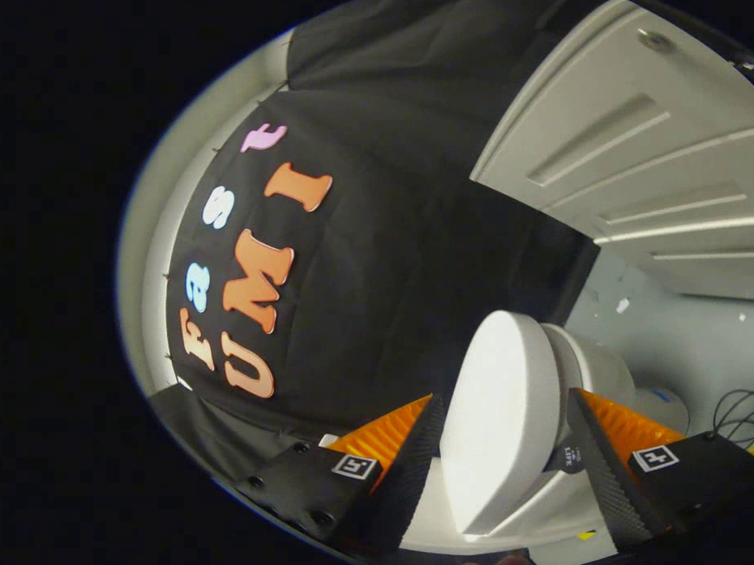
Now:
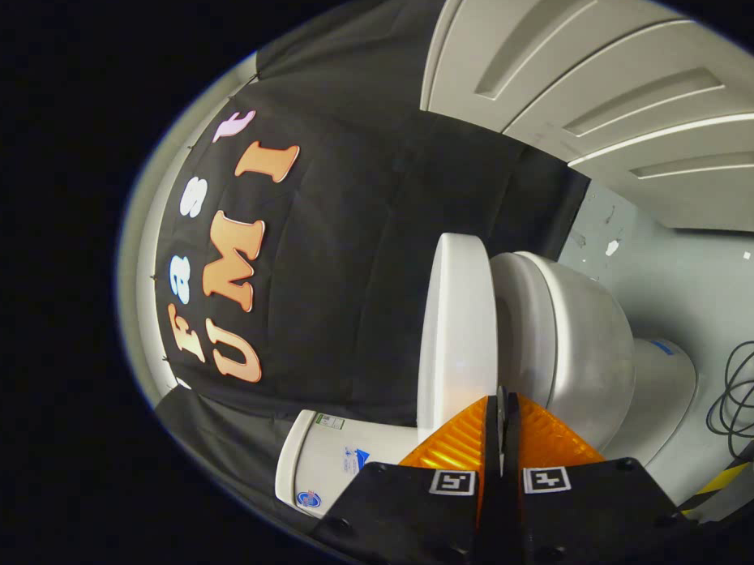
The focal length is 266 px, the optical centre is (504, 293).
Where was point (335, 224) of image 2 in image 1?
[364, 263]
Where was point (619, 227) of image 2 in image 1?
[630, 287]
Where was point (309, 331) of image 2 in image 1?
[327, 361]
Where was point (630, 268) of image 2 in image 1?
[638, 324]
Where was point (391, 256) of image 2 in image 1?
[416, 300]
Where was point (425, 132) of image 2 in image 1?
[455, 179]
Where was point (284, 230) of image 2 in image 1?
[312, 261]
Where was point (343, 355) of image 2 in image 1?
[358, 387]
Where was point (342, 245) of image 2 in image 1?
[369, 284]
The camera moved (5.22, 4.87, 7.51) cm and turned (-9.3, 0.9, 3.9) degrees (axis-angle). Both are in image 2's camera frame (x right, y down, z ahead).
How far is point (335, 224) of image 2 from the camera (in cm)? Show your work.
Match in image 1: (364, 263)
Lens distortion: too large to triangulate
Depth ≈ 78.6 cm
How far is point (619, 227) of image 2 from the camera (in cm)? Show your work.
Match in image 1: (630, 287)
Lens distortion: too large to triangulate
Depth ≈ 84.8 cm
